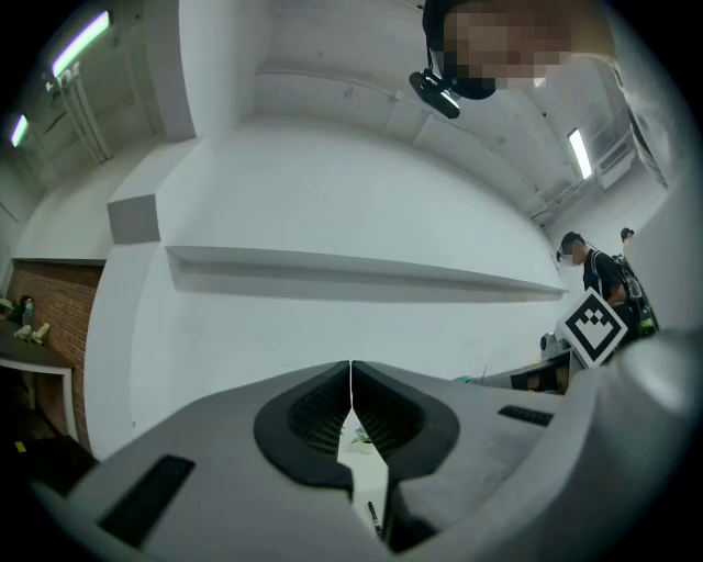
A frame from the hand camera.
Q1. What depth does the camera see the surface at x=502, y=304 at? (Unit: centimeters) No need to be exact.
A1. 111cm.

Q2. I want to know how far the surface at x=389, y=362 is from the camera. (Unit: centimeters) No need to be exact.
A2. 71cm.

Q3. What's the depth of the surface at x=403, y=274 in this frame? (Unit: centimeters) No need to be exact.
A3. 90cm.

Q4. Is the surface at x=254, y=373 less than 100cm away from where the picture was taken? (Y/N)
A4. Y.

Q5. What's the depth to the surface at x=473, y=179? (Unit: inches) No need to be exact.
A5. 68in.

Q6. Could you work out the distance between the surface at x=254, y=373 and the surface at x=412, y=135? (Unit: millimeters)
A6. 2430mm.

